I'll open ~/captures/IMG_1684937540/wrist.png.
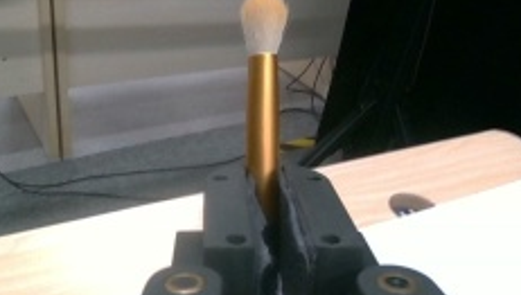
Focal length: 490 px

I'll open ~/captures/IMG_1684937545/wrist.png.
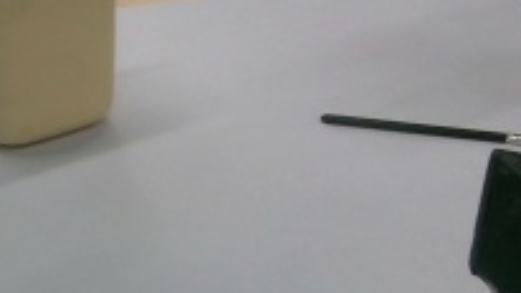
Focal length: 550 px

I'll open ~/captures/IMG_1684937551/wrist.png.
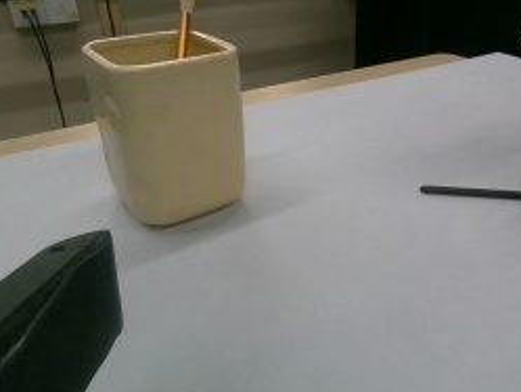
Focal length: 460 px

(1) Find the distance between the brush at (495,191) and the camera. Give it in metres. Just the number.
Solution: 0.33
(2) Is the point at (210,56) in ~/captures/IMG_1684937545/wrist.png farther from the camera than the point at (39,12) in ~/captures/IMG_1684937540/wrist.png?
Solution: no
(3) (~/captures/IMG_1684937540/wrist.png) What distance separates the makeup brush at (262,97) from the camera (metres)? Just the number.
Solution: 0.11
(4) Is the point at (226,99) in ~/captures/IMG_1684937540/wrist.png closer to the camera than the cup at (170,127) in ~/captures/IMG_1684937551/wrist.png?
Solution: no
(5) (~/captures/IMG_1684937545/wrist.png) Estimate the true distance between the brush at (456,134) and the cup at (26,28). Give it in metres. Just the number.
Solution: 0.27
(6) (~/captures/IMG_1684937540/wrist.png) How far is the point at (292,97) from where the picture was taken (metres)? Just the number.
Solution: 2.07
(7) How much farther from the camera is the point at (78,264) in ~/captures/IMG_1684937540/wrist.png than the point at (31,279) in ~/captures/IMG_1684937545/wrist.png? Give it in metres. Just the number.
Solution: 0.10
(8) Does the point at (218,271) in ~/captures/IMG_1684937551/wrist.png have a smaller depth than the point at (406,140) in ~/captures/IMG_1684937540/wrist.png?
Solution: yes
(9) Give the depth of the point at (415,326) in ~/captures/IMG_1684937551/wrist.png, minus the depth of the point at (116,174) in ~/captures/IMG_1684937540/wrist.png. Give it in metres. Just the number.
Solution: -1.25
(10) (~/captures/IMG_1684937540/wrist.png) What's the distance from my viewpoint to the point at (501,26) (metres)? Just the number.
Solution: 1.22
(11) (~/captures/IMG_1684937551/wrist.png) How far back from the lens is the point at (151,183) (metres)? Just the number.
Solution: 0.29
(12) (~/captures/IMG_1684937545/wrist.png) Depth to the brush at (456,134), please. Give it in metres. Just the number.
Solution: 0.37
